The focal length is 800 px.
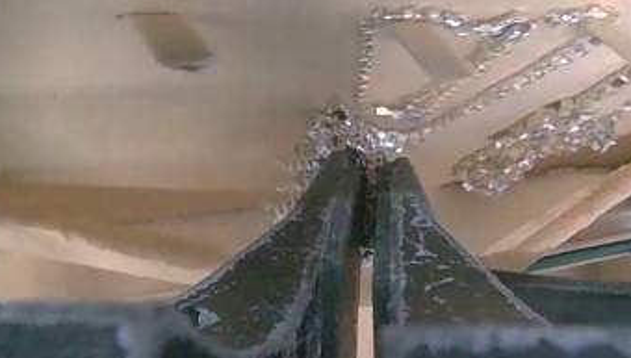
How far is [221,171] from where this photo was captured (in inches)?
7.24

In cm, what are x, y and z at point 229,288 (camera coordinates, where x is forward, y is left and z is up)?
(8.9, 0.9, -1.1)

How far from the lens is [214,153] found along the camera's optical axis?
172mm

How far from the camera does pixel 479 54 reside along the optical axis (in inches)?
5.85

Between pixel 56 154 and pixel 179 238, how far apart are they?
1.58 inches

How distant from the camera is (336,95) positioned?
15.3cm

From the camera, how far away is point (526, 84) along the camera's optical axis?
0.17 meters

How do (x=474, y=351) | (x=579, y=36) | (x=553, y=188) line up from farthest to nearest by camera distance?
(x=553, y=188), (x=579, y=36), (x=474, y=351)

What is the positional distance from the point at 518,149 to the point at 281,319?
13.8cm

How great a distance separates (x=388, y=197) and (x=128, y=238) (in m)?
0.08

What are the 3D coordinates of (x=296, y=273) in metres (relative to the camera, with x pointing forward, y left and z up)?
(0.092, 0.002, -0.010)

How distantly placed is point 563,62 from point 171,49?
8.2 centimetres

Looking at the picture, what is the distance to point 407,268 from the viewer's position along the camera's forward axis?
9.3cm

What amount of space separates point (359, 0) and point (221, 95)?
1.42 inches

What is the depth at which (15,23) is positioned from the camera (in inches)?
4.44

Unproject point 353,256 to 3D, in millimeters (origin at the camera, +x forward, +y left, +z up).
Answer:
(102, -5, -9)

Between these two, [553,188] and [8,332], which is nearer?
[8,332]

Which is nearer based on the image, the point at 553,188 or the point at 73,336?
the point at 73,336

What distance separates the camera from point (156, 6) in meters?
0.12

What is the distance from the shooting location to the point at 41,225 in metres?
0.17

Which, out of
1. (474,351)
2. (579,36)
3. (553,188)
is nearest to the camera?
(474,351)

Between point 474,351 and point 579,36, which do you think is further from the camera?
point 579,36

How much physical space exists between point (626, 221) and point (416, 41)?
0.585 ft
